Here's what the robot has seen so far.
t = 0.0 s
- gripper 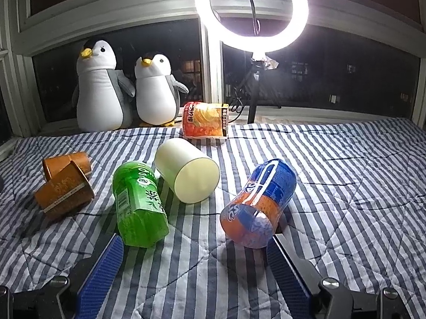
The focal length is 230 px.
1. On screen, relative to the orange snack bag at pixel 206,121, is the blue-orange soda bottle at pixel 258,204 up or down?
Down.
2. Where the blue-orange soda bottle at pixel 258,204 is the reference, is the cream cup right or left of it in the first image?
Left.
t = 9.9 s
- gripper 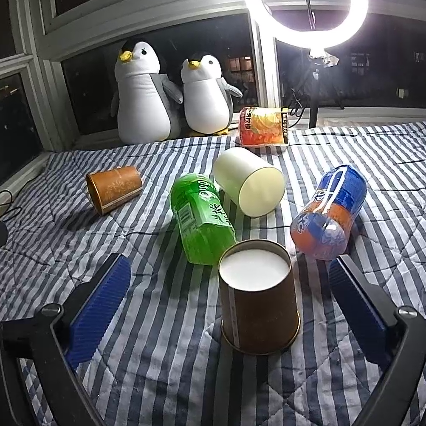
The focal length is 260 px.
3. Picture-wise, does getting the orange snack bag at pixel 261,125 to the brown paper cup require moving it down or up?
Down.
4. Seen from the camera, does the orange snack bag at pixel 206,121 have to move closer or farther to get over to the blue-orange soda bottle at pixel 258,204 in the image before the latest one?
Closer.
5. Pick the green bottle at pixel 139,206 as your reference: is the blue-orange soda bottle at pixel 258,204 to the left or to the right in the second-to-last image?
Right.
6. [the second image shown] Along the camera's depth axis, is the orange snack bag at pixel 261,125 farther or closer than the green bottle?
Farther.
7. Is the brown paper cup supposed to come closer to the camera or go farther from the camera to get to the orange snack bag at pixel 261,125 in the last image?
Farther.
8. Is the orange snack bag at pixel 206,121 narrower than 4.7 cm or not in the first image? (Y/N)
N.
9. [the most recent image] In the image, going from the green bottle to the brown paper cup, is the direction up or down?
Down.
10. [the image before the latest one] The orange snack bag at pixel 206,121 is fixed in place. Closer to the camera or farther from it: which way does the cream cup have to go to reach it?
Farther.
